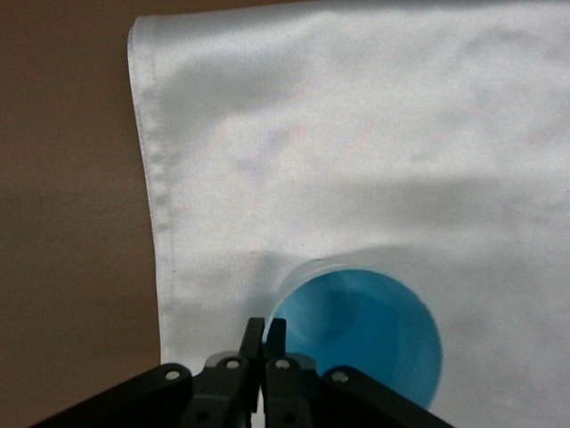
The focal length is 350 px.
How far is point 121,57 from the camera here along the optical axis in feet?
0.70

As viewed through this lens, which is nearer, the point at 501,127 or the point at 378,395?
the point at 378,395

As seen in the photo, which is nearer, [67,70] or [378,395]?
[378,395]

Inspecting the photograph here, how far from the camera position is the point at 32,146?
215mm

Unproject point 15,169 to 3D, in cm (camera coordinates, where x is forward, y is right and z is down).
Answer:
(21.5, -17.1, -3.0)

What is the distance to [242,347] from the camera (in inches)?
5.26

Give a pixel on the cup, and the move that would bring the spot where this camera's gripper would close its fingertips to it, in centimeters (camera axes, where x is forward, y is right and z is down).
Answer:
(365,340), offset (4.6, 5.8, 1.3)

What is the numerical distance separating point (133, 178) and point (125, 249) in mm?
45

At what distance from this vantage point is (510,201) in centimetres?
21.7

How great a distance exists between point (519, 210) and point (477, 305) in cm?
6.6

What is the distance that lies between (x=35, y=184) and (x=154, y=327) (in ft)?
0.39

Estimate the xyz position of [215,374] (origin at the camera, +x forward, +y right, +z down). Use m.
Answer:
(0.113, -0.024, 0.052)

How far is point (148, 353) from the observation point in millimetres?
221

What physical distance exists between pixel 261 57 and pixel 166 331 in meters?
0.18

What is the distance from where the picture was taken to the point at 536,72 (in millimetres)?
212

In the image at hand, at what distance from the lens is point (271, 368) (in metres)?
0.12

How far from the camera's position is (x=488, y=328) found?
220 millimetres
